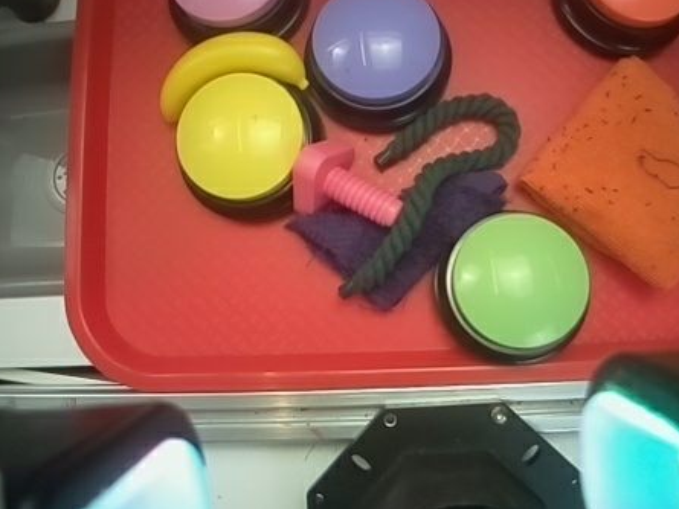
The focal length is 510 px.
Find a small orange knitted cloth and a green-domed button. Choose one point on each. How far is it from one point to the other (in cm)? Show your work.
Small orange knitted cloth: pixel (633, 172), depth: about 28.1 cm
Green-domed button: pixel (519, 282), depth: about 26.5 cm
Gap across the image: about 9.2 cm
Depth gap = 28.1 - 26.5 = 1.6 cm
Straight-line distance = sqrt(gap across the image^2 + depth gap^2) = sqrt(9.2^2 + 1.6^2) = 9.3 cm
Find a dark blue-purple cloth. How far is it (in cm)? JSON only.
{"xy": [347, 238], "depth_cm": 29.5}
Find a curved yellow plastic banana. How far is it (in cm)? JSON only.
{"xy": [228, 64], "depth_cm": 28.5}
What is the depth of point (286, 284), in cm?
30.6
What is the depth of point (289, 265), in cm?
30.6
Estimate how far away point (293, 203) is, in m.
0.300
